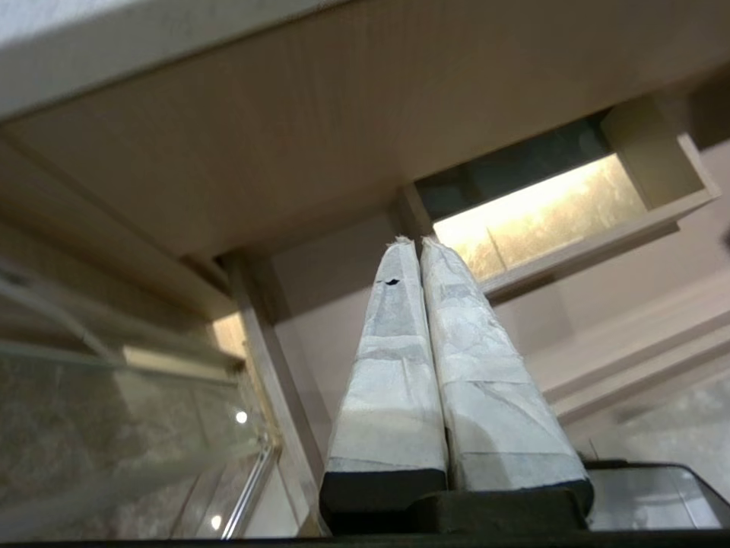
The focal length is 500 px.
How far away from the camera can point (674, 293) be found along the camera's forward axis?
76.3cm

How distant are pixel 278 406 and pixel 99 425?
0.21 m

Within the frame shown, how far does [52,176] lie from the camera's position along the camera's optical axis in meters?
0.35

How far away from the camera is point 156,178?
1.296ft

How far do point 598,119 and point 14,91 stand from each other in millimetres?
873

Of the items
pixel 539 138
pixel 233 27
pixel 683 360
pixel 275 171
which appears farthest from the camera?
pixel 539 138

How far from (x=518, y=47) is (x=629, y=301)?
1.663 feet

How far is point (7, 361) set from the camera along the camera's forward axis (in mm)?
371

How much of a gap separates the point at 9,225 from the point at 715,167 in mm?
981

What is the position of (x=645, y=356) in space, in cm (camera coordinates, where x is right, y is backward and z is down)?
(43.5, -74.1, 12.9)

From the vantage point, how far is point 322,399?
2.415 ft

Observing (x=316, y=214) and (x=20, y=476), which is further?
(x=316, y=214)

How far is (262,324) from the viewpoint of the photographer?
677mm

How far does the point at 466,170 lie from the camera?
2.826 ft

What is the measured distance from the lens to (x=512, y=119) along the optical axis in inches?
21.74

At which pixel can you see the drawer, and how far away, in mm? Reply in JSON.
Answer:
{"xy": [609, 305], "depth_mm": 761}

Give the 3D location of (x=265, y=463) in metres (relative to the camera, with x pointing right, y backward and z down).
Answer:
(-0.191, -0.931, 0.364)

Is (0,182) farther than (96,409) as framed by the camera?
No
